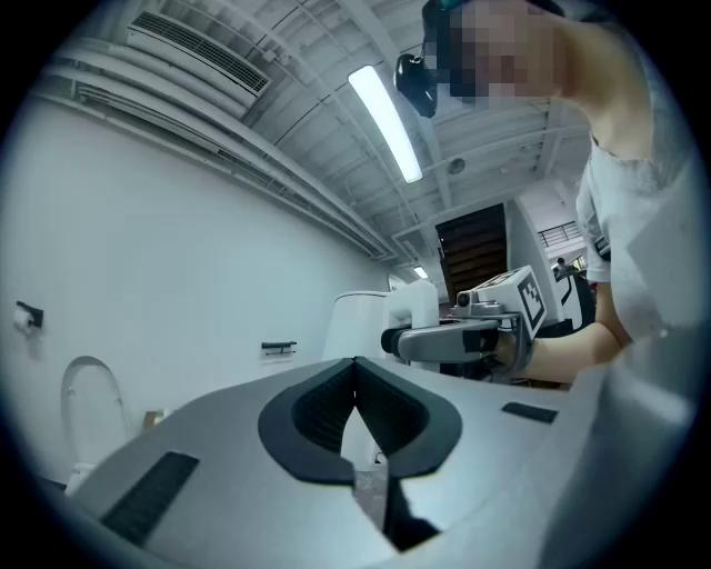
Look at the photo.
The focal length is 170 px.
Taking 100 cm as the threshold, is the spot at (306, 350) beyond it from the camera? yes
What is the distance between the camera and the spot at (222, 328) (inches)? About 37.0 in from the camera.
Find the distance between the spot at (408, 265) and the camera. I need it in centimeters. I'd estimate 399.6 cm.
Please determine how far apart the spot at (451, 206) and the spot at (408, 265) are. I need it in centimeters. 199.4 cm or so.
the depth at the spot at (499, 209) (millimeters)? About 2142 mm.
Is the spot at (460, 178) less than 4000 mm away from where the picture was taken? yes
